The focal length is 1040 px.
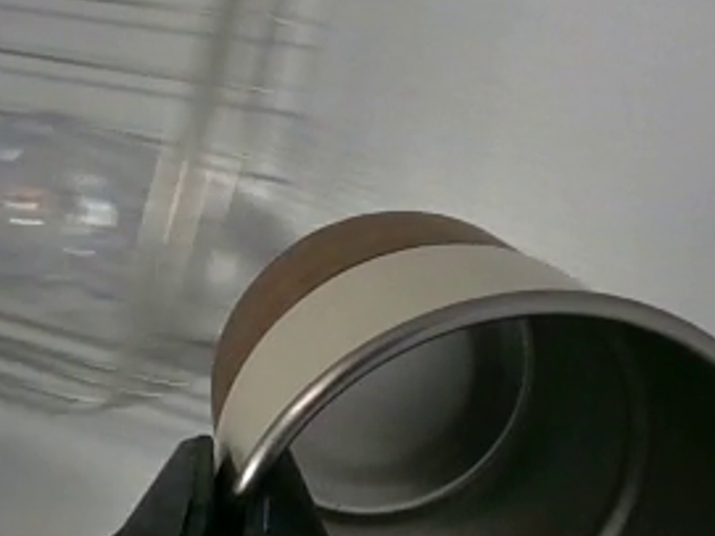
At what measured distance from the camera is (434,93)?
428 mm

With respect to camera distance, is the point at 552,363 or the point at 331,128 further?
the point at 331,128

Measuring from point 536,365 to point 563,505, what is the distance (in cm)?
2.4

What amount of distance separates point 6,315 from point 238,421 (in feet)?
1.217

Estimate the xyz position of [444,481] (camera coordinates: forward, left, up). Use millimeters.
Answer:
(179, -15, -37)

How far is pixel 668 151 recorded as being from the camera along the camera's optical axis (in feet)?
1.314

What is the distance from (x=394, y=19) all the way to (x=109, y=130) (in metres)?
0.136

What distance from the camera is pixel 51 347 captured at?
18.18 inches

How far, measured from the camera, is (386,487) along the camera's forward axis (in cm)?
17.7

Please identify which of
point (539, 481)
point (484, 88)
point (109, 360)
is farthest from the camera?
point (109, 360)

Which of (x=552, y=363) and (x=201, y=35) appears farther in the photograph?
(x=201, y=35)

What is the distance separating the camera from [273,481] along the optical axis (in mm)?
121

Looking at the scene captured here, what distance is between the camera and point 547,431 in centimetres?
17.5

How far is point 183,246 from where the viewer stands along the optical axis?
1.477 ft

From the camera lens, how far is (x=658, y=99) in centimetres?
40.4

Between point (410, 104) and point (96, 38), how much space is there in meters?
0.153

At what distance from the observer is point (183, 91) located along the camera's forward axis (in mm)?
460

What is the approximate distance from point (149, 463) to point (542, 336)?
0.301m

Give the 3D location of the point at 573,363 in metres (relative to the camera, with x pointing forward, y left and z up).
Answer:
(0.172, -0.035, -0.016)

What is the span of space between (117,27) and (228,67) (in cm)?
6.0

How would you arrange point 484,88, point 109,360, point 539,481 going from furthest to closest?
1. point 109,360
2. point 484,88
3. point 539,481

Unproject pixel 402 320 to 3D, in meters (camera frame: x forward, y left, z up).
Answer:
(0.122, -0.005, -0.006)
